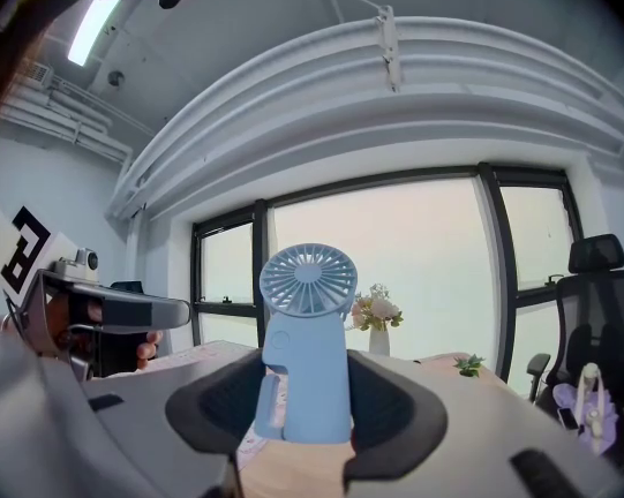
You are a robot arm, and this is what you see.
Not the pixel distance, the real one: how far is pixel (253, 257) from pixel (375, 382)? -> Approx. 135.7 cm.
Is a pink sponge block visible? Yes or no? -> No.
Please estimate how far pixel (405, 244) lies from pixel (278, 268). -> Approx. 110.9 cm.
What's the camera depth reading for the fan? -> Approx. 8.8 cm.
